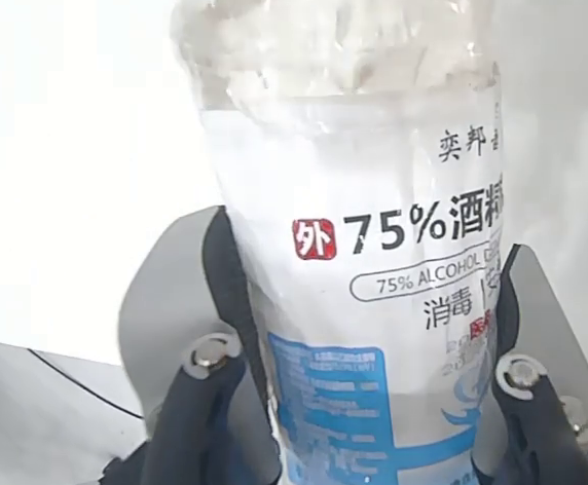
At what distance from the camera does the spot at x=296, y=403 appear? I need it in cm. 11.2 cm.
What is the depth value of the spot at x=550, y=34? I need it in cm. It's roughly 15.1 cm from the lens.
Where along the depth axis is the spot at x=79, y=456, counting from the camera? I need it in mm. The depth is 1529 mm.
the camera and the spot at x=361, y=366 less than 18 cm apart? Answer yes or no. Yes
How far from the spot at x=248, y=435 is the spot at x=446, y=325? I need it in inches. Best guess: 1.7 in.
